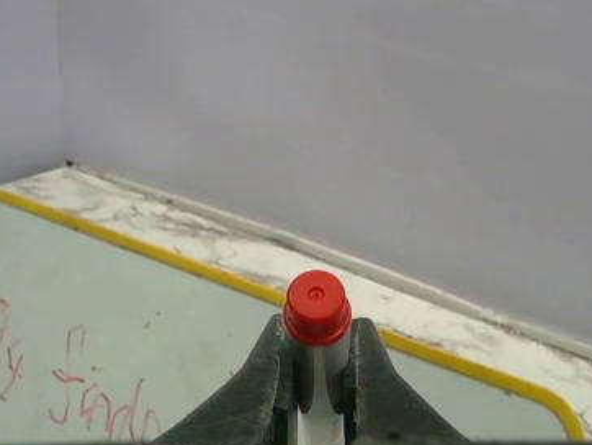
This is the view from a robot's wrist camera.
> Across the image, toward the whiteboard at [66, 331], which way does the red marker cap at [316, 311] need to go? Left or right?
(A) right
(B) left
(B)
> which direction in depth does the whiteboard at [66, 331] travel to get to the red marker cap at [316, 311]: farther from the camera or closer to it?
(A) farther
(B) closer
(B)
